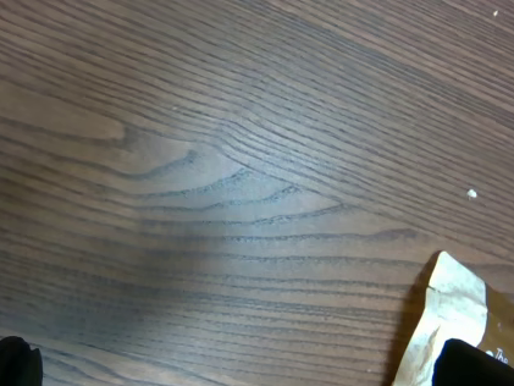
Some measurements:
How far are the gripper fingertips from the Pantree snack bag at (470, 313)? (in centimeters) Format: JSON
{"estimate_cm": 23.8}
